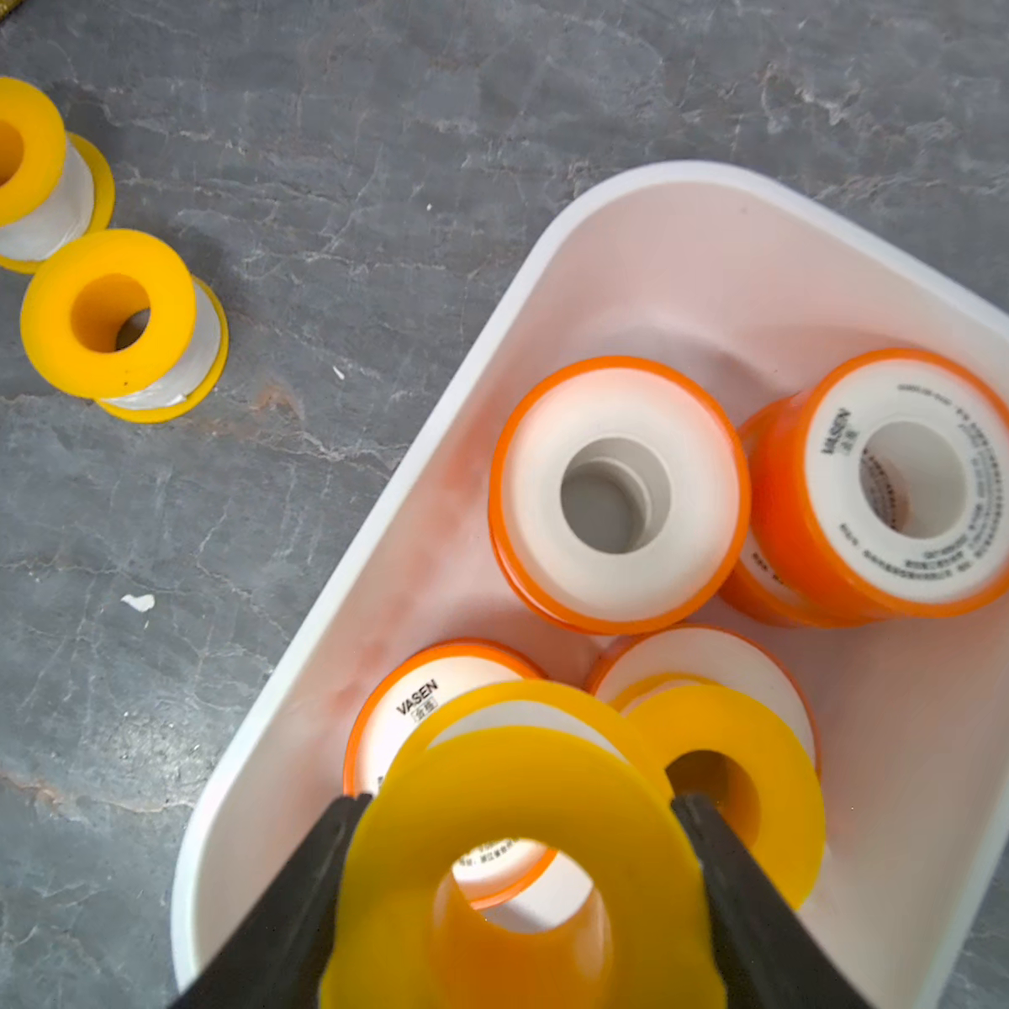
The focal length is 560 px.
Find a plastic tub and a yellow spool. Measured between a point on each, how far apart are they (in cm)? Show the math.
Plastic tub: at (694, 267), depth ≈ 17.7 cm
Yellow spool: at (509, 779), depth ≈ 7.7 cm
Gap across the image ≈ 11.9 cm
Depth gap = 17.7 − 7.7 = 10.0 cm
Straight-line distance = √(gap across the image² + depth gap²) = √(11.9² + 10.0²) = 15.5 cm
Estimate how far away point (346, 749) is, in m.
0.186
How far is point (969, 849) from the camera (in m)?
0.130
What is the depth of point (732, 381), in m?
0.206
